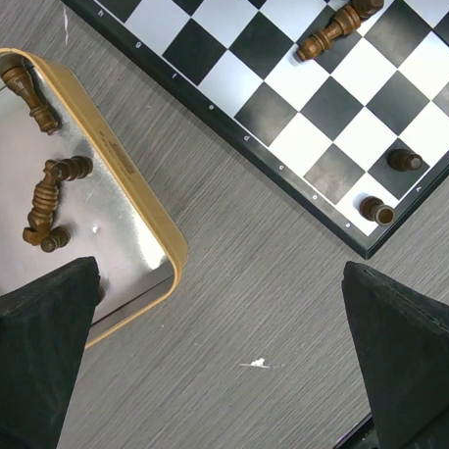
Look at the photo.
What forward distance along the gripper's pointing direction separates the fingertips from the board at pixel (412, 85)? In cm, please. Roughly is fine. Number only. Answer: 17
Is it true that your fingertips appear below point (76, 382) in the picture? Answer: no
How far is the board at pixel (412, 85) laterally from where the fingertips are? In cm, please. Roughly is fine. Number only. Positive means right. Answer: +13
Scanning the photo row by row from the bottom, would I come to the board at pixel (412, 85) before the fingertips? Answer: no
